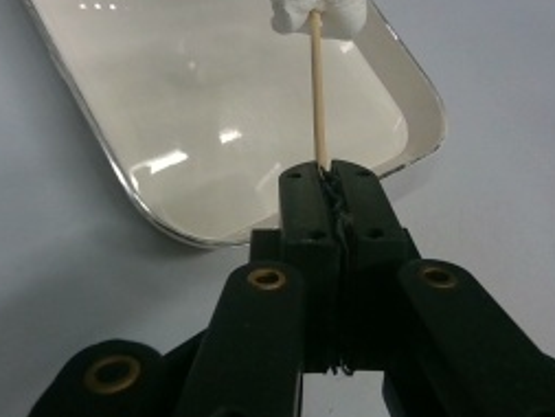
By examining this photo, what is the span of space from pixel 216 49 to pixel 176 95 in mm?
32

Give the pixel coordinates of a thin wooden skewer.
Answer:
(319, 88)

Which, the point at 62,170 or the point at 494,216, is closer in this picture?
the point at 62,170

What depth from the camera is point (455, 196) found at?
0.221m

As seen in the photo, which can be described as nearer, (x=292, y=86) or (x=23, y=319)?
(x=23, y=319)

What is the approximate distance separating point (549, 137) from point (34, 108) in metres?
0.271

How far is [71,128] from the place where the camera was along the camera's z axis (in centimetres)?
15.5

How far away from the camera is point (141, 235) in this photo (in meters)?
0.151

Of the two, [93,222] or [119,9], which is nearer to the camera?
[93,222]

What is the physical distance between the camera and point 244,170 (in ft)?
0.576

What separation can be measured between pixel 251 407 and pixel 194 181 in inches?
4.74

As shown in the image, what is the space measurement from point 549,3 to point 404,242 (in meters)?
0.374

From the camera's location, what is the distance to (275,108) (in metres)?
0.193

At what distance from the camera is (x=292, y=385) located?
0.054 metres

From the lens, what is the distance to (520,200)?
24.1cm

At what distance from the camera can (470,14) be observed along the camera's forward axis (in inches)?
11.75

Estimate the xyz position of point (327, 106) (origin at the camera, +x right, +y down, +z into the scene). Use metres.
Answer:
(0.022, -0.045, 0.206)

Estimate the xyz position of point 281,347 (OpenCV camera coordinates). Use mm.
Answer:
(1, 17, 60)
